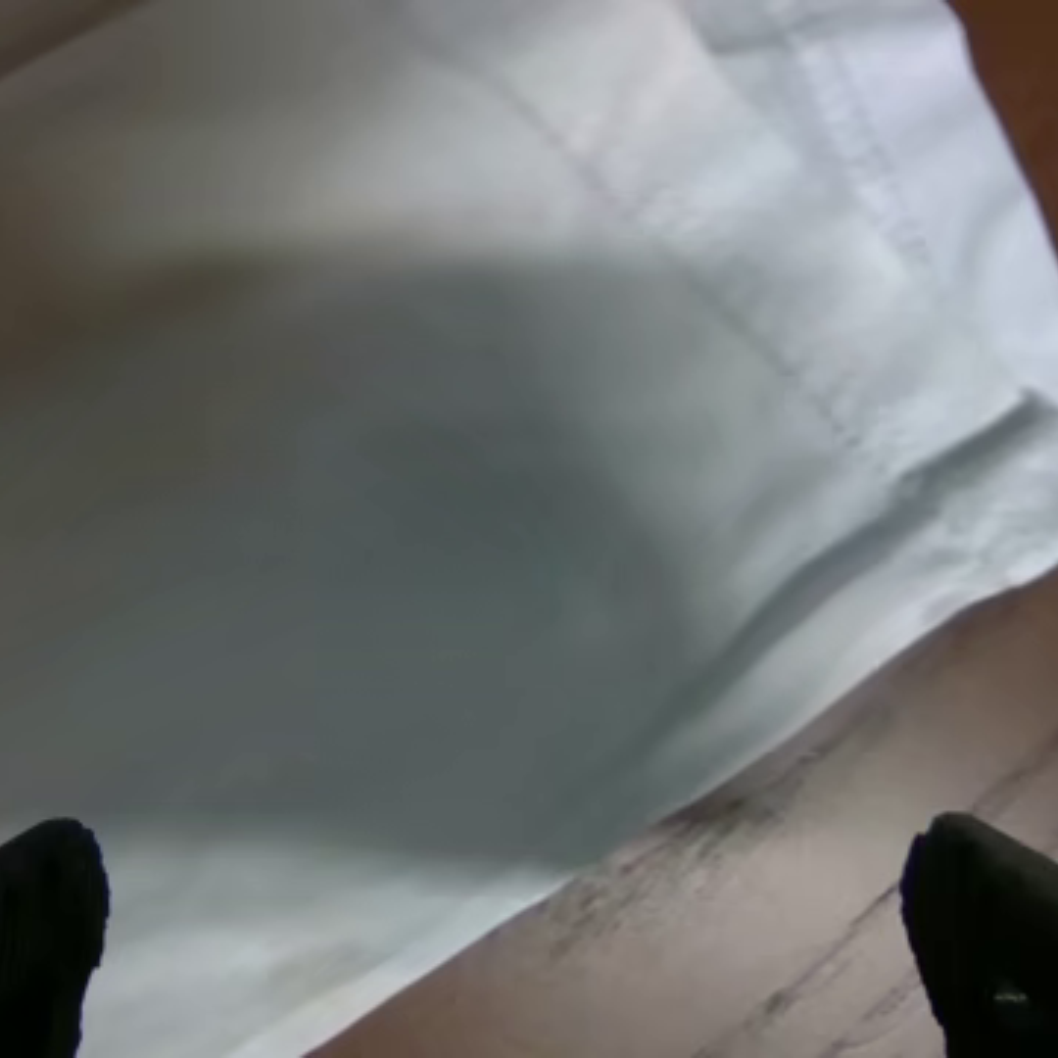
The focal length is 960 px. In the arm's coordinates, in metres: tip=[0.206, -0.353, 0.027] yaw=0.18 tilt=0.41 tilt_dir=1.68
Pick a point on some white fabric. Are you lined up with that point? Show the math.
White fabric: at (298, 436)
Spot straight below the gripper: (494, 768)
Gap right in the image: about -0.026 m
Gap up in the image: about 0.044 m
Image right, in the arm's axes = (cos(yaw), sin(yaw)) = (cos(0.18), sin(0.18)) = (0.984, 0.179)
Image up, in the arm's axes = (-sin(yaw), cos(yaw)) = (-0.179, 0.984)
Move = gap right * image right + gap up * image up = -0.026 * (0.984, 0.179) + 0.044 * (-0.179, 0.984) = (-0.033, 0.039) m
Target = tip + move = (0.206, -0.353) + (-0.033, 0.039) = (0.173, -0.314) m
Distance to move = sqrt((-0.033)^2 + 0.039^2) = 0.051 m
Lined up (within 0.02 m)? 0.051 >= 0.02, so no
